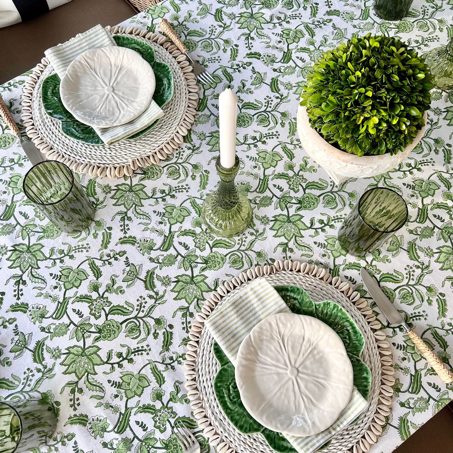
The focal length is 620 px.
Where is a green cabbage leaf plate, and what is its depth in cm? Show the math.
Location: (90, 131)
Endpoints: (50, 117), (170, 68)
Size in pixels = √((170 − 50)² + (117 − 68)²) = 130 px
Real size ≈ 25.9 cm
Depth = focal length × real size / size in pixels = 620 × 25.9 / 130 = 123.5 cm
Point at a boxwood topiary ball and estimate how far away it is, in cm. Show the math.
Location: (368, 95)
Endpoints: (307, 113), (432, 77)
Size in pixels = √((432 − 307)² + (113 − 77)²) = 130 px
Real size ≈ 22.0 cm
Depth = focal length × real size / size in pixels = 620 × 22.0 / 130 = 104.9 cm
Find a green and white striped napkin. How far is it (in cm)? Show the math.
Location: (99, 42)
Endpoints: (70, 38), (136, 131)
Size in pixels = √((136 − 70)² + (131 − 38)²) = 114 px
Real size ≈ 23.3 cm
Depth = focal length × real size / size in pixels = 620 × 23.3 / 114 = 126.7 cm
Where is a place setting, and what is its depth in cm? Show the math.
Location: (111, 101)
Endpoints: (22, 120), (195, 83)
Size in pixels = √((195 − 22)² + (120 − 83)²) = 177 px
Real size ≈ 35.5 cm
Depth = focal length × real size / size in pixels = 620 × 35.5 / 177 = 124.4 cm
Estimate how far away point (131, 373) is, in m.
1.10
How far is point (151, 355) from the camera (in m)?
1.11
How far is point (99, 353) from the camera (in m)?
1.11
